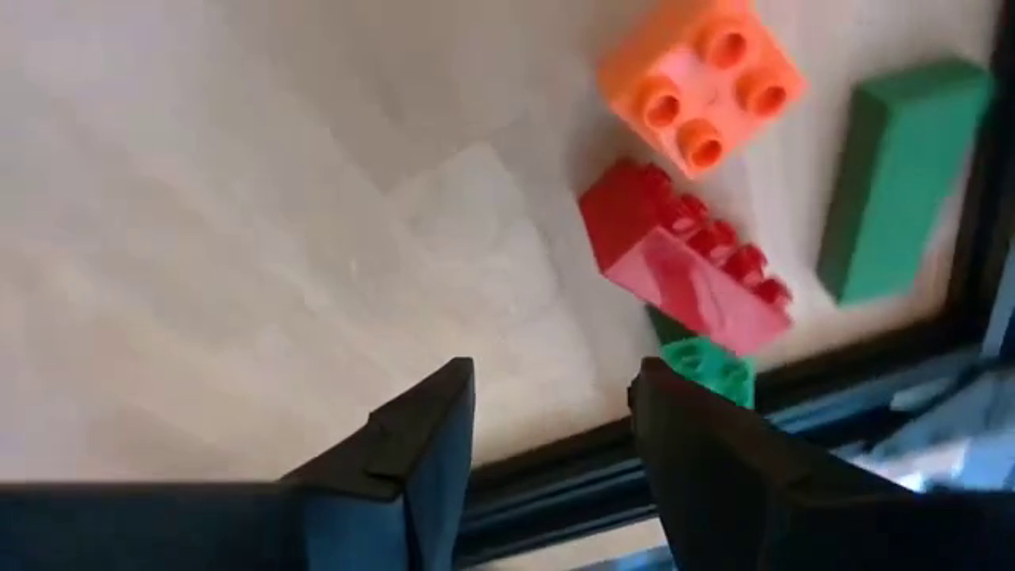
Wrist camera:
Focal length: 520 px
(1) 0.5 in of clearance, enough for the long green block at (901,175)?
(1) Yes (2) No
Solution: 2
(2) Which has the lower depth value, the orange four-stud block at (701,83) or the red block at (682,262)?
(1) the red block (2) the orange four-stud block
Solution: 2
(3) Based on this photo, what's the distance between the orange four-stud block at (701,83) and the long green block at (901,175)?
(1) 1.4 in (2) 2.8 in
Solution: 2
